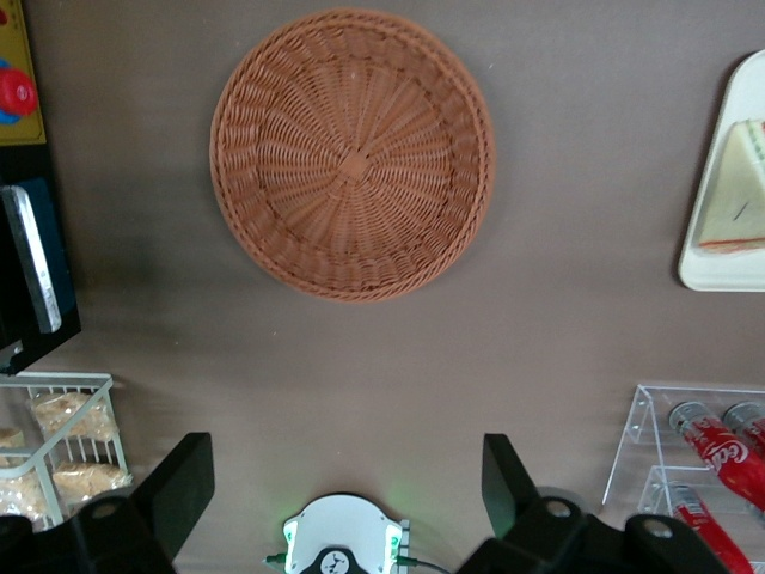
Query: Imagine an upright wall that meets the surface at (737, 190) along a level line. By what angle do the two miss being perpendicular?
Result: 38°
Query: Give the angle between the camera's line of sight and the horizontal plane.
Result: 68°
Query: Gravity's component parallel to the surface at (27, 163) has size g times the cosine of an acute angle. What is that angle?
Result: 7°
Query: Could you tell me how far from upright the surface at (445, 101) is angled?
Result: 37°
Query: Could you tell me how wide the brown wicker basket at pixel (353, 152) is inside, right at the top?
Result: 27.0 cm
